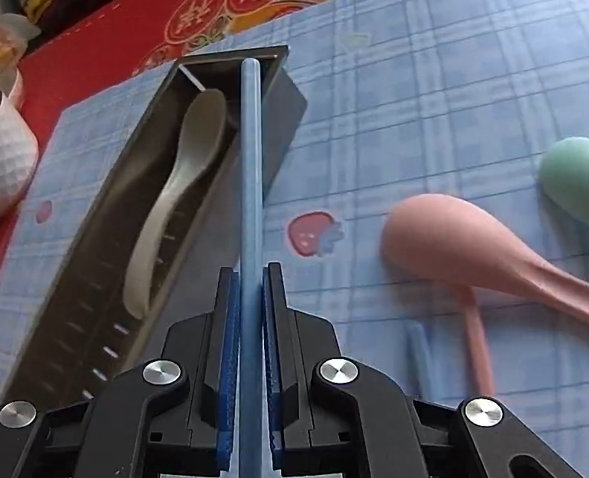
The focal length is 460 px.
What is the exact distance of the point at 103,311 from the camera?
10.60 inches

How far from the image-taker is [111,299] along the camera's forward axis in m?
0.272

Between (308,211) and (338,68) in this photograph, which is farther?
(338,68)

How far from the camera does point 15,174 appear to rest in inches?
15.17

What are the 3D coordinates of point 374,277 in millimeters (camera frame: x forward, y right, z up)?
(201, 35, -17)

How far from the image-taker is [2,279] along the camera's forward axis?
0.356 metres

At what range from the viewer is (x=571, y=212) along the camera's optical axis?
160 millimetres

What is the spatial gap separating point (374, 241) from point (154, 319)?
104 mm

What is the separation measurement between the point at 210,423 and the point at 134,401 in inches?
0.53

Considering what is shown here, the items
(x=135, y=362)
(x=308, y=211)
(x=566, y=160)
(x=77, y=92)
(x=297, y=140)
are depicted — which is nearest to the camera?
(x=566, y=160)

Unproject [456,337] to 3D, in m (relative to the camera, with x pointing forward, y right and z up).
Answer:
(0.171, 0.064, -0.040)

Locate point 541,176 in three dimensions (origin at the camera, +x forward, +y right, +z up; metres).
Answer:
(0.176, 0.106, 0.023)

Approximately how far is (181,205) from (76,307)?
9.0 cm

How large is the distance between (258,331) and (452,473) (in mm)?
61

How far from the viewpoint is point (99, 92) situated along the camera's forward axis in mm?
415

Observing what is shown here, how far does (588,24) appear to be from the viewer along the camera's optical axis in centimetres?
19.0

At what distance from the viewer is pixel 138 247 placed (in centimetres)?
25.2

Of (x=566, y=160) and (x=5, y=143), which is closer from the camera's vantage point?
(x=566, y=160)

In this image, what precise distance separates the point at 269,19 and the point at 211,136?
0.125 meters

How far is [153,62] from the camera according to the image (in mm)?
387

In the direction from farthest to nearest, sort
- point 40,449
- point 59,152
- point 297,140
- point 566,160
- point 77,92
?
point 77,92 → point 59,152 → point 297,140 → point 566,160 → point 40,449

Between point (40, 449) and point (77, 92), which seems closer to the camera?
point (40, 449)

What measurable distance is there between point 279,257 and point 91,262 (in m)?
0.117
